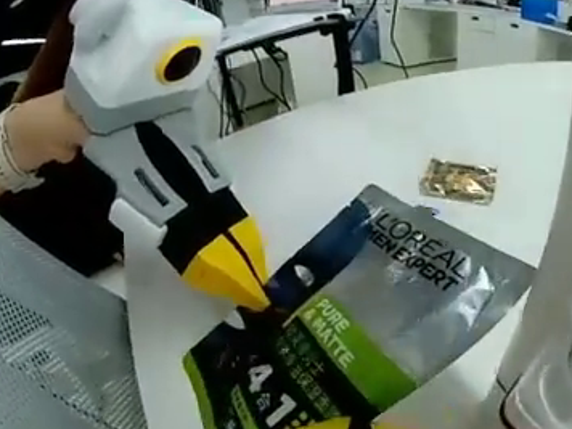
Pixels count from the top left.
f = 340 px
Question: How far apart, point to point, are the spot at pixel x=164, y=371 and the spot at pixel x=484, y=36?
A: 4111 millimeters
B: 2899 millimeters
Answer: B

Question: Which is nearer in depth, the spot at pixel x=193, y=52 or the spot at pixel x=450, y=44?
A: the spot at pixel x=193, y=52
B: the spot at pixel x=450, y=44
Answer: A

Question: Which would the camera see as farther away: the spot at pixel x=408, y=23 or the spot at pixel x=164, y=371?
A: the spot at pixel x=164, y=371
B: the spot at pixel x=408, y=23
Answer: B

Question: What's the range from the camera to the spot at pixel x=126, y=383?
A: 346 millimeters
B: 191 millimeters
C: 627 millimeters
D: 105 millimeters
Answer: B

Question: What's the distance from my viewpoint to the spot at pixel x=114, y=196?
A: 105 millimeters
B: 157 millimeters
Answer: B

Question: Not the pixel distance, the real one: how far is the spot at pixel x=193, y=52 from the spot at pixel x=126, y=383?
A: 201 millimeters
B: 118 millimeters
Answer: A

